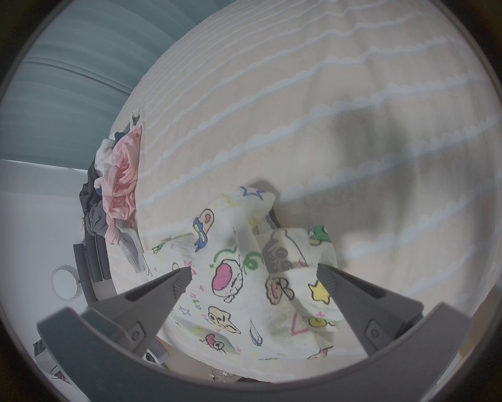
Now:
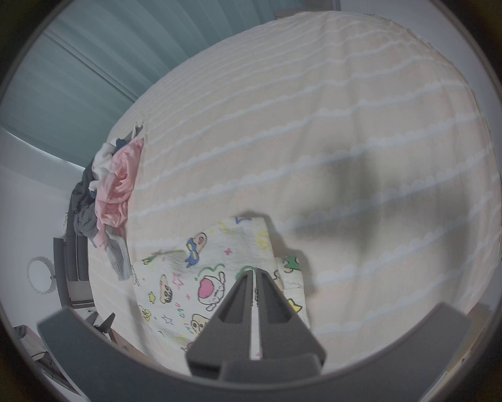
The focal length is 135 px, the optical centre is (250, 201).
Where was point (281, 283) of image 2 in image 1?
[309, 259]
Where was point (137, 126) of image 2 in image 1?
[134, 116]
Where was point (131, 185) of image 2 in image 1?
[135, 174]
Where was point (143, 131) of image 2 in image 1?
[140, 119]
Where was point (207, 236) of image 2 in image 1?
[213, 212]
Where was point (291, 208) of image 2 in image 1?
[311, 168]
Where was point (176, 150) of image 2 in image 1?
[174, 128]
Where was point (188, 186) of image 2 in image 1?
[190, 162]
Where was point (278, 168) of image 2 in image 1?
[289, 123]
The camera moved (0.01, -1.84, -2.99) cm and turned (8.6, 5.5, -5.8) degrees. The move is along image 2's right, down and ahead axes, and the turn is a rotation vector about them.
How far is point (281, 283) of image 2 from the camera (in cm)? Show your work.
In image 1: (309, 259)
Lens distortion: too large to triangulate
Estimated depth: about 12.4 cm
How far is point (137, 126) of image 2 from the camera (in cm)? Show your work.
In image 1: (134, 116)
Lens distortion: too large to triangulate
Estimated depth: about 42.8 cm
